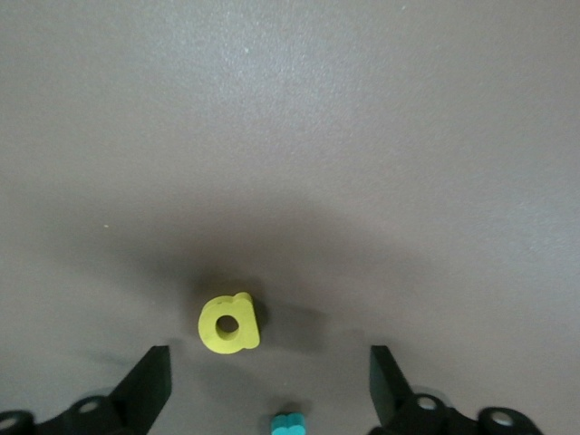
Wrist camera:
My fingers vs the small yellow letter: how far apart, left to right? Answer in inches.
left 0.8 inches
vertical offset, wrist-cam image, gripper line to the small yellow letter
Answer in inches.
up 0.5 inches
